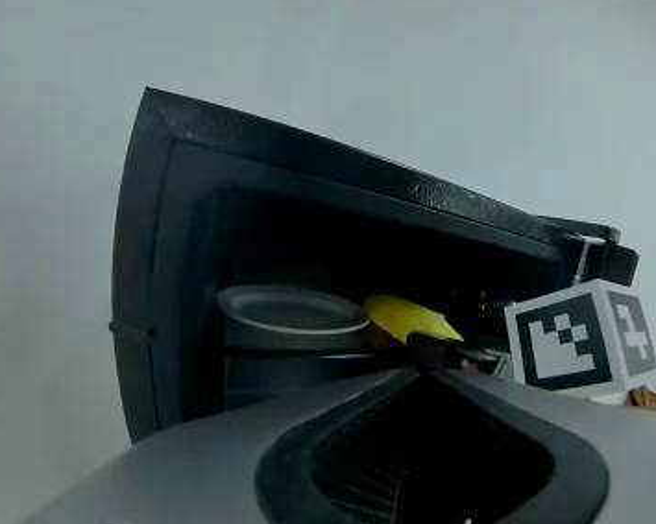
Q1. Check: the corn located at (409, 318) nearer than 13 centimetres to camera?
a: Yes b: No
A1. b

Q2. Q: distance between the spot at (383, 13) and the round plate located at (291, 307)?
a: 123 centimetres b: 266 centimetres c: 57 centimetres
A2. c

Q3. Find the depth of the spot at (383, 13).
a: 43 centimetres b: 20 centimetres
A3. a

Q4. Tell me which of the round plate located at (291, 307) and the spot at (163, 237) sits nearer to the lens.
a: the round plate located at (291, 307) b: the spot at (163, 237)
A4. b

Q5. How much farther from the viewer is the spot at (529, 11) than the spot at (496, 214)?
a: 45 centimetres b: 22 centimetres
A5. b

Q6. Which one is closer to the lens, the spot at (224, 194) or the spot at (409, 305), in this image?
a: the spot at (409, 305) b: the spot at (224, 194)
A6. b

